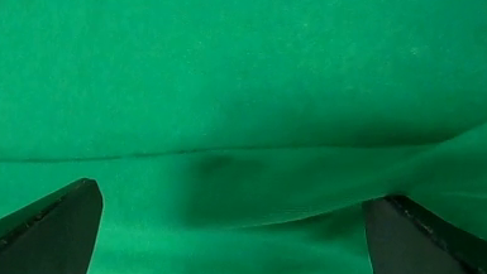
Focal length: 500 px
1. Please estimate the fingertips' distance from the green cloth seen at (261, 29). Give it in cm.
The Euclidean distance from the gripper fingertips to the green cloth is 5.3cm.
